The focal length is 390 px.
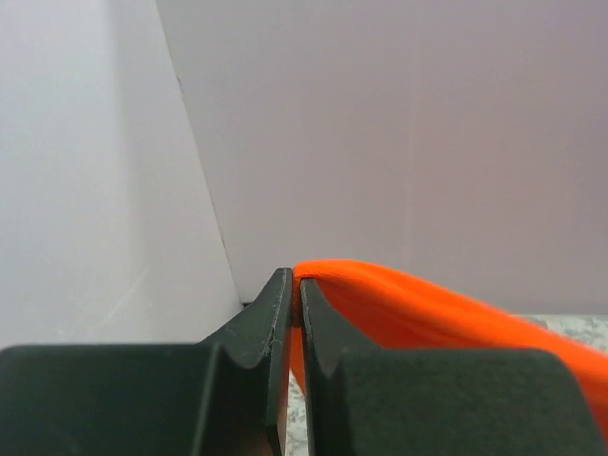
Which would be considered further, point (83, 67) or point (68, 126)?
point (83, 67)

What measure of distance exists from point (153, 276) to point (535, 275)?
70.9cm

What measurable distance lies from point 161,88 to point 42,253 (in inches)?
13.24

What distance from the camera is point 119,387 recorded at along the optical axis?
0.031 m

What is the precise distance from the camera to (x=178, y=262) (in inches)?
24.70

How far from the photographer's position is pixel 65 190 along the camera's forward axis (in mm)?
392

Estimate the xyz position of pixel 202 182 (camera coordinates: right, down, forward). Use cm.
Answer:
(-19.3, -8.7, 73.8)

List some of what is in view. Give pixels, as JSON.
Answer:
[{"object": "cloth", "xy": [434, 309]}]

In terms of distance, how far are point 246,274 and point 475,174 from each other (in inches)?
20.17

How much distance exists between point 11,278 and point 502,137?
26.91 inches

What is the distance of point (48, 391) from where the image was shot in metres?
0.031

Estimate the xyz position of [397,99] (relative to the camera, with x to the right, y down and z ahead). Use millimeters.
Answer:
(152, -207, 633)

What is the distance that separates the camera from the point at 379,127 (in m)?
0.662

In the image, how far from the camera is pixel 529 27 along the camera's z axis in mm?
552

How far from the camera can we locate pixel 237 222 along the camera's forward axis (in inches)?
31.56

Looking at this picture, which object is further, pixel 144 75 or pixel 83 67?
pixel 144 75

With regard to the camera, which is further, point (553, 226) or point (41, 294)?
point (553, 226)

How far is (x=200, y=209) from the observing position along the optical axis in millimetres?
722
